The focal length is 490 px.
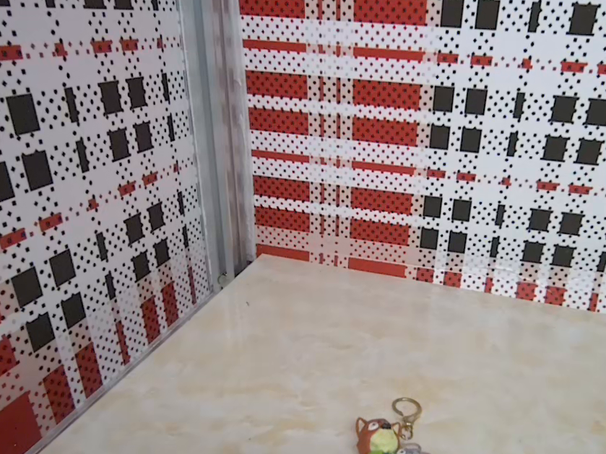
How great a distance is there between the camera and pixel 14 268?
1.159ft

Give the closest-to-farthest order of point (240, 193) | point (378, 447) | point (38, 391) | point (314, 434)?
point (378, 447), point (314, 434), point (38, 391), point (240, 193)

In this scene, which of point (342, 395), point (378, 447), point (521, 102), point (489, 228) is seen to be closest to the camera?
point (378, 447)

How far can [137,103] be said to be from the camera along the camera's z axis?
17.77 inches

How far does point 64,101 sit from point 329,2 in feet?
0.799

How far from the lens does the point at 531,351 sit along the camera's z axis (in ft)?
1.251

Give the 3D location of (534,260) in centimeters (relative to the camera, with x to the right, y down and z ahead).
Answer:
(24.8, 3.4, 49.0)

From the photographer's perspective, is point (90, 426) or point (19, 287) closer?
point (90, 426)

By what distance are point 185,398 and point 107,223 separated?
160mm

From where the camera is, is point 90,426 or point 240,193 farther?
point 240,193

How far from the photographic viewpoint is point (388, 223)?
53.6cm

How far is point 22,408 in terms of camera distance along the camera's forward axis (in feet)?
1.197

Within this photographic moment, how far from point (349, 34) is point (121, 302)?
31.2cm

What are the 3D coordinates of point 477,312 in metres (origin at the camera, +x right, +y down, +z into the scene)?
(0.168, 0.077, 0.441)

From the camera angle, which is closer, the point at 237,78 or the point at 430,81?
the point at 430,81

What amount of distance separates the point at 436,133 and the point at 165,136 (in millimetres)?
259

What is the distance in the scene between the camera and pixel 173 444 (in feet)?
1.006

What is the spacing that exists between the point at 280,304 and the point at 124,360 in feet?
0.491

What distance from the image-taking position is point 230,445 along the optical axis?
0.990ft

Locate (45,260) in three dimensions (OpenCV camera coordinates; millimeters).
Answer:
(-180, 26, 377)

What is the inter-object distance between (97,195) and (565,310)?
42.8 centimetres

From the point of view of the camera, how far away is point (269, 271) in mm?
524

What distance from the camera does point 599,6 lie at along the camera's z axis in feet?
1.317
